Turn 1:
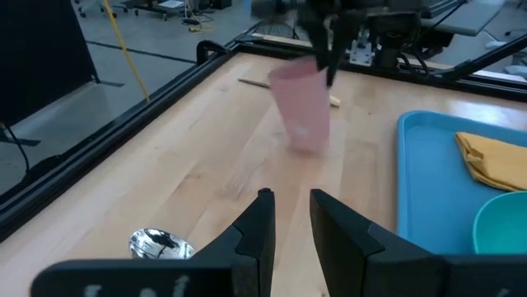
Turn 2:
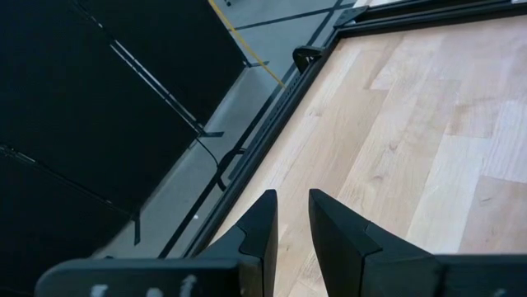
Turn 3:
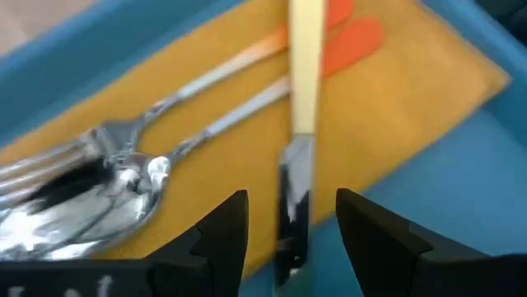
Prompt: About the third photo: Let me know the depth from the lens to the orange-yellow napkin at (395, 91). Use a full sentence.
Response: Relative to the camera, the orange-yellow napkin at (395, 91) sits at a depth of 13.4 cm.

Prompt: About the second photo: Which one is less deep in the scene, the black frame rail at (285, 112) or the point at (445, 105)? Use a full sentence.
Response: Of the black frame rail at (285, 112) and the point at (445, 105), the lower depth value goes to the point at (445, 105).

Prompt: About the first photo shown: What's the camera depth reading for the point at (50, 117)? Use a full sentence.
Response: The point at (50, 117) sits 187.0 cm from the camera.

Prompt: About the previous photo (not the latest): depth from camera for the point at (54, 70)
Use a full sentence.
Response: The point at (54, 70) sits 156.4 cm from the camera.

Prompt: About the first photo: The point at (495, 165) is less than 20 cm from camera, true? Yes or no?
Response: no

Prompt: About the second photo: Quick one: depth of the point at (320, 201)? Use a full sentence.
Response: The scene depth at the point at (320, 201) is 9.2 cm.

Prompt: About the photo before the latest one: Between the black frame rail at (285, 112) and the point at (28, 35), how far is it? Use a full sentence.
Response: The vector from the point at (28, 35) to the black frame rail at (285, 112) has a length of 173.3 cm.

